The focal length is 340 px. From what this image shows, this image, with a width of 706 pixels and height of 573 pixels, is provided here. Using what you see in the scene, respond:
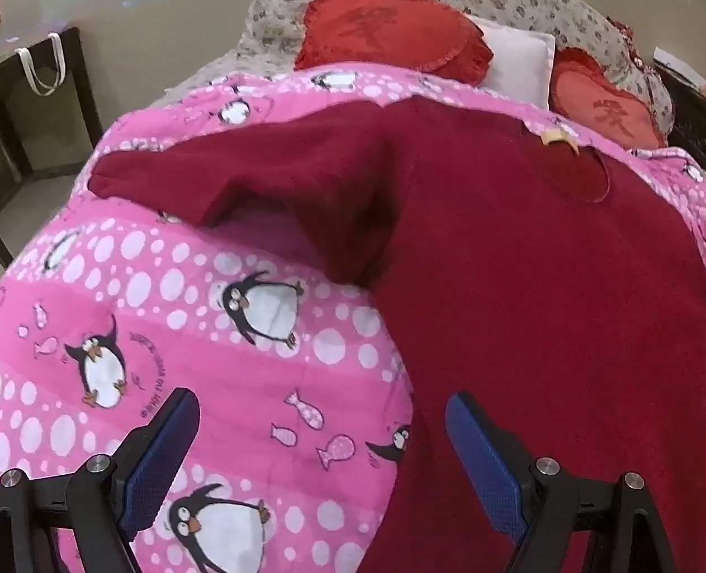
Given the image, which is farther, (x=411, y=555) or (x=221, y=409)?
(x=221, y=409)

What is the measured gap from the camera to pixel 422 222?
21.8cm

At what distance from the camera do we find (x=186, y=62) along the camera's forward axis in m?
1.05

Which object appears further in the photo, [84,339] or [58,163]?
[58,163]

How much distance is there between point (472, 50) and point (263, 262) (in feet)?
2.13

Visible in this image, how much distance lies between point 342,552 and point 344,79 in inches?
16.10

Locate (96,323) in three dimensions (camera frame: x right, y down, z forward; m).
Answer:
(-0.162, 0.021, 0.174)

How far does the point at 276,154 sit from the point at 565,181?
9.74 inches

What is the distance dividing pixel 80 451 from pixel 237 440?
0.10 meters

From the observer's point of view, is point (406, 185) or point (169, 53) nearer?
point (406, 185)

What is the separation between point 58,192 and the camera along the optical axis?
1.24 m

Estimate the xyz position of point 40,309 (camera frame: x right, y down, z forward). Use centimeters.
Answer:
(-21.4, 1.2, 16.4)

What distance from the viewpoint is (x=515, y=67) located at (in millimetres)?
606

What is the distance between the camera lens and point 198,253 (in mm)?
217

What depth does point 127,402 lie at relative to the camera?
0.15 metres

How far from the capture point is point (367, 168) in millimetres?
200

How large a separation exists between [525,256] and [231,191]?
0.20 m

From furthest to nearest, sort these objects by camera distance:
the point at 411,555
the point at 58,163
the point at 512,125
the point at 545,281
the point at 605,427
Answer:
1. the point at 58,163
2. the point at 512,125
3. the point at 545,281
4. the point at 605,427
5. the point at 411,555

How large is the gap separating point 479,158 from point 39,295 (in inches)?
13.94

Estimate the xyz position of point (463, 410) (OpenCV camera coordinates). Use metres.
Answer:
(0.036, 0.039, 0.100)

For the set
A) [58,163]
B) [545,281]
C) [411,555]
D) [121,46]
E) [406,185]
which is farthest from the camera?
[58,163]

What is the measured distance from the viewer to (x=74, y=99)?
41.70 inches

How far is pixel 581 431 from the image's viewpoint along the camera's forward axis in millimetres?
160
